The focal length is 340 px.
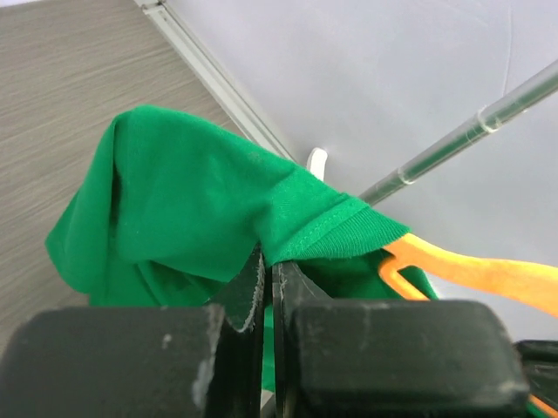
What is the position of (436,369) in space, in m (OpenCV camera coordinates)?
(0.014, 0.015, 0.031)

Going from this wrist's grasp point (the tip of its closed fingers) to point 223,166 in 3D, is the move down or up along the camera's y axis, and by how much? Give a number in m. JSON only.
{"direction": "up", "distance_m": 0.040}

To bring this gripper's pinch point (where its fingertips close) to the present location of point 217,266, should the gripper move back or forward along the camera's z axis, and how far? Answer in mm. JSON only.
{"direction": "forward", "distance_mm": 38}

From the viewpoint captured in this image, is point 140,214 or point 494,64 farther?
point 494,64

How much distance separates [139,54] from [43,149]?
24.2cm

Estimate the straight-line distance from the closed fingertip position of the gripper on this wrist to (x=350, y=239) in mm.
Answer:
35

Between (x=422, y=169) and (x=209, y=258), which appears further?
(x=422, y=169)

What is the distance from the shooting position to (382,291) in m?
0.164

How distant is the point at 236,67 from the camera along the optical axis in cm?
69.0

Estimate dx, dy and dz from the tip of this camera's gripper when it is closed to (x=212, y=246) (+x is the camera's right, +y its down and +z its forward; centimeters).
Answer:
(-3.3, 0.1, 3.5)

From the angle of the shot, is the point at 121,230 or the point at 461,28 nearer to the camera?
the point at 121,230

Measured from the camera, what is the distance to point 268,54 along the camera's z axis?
62.3 centimetres

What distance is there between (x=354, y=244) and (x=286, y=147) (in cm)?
59.0

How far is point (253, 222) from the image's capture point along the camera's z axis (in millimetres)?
165

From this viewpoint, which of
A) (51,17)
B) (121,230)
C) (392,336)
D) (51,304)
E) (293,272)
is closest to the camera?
(392,336)

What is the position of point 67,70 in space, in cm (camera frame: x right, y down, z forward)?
(-33.1, -21.8, 52.7)

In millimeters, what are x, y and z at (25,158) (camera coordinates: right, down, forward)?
(-343, -72, 457)

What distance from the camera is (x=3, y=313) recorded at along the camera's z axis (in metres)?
0.390

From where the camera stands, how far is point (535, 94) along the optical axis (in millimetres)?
261

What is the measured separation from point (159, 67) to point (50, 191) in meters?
0.289

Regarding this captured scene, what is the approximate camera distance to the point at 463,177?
51.9 centimetres

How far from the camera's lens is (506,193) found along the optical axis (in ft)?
1.613

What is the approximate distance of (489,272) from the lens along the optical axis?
132 millimetres

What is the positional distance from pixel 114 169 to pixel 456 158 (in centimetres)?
47.8

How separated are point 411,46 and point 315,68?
0.167 metres

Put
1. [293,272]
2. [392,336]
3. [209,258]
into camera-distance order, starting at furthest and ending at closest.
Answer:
[209,258] → [293,272] → [392,336]

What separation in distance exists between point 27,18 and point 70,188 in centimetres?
29.6
